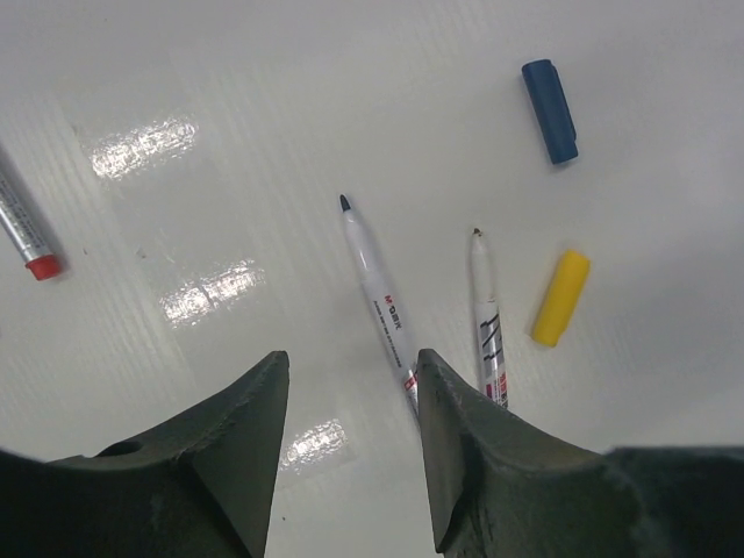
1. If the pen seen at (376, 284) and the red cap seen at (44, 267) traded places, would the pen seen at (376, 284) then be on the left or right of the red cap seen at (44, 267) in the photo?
Left
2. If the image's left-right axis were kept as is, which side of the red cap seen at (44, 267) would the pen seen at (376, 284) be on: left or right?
Right
